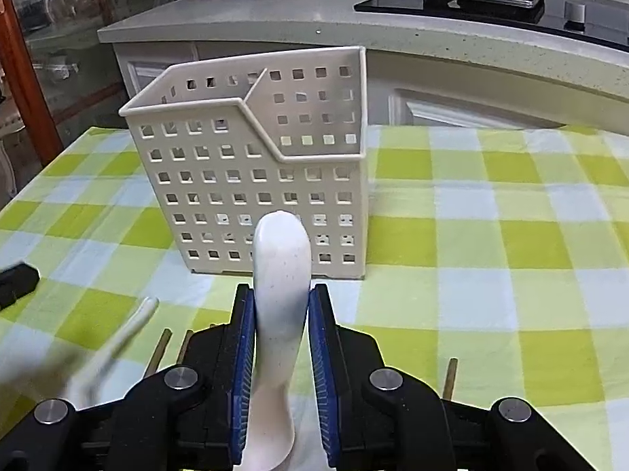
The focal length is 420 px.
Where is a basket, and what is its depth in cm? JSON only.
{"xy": [242, 138], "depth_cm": 24.1}
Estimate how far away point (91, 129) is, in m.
0.63
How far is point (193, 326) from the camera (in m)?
0.29
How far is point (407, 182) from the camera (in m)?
0.38
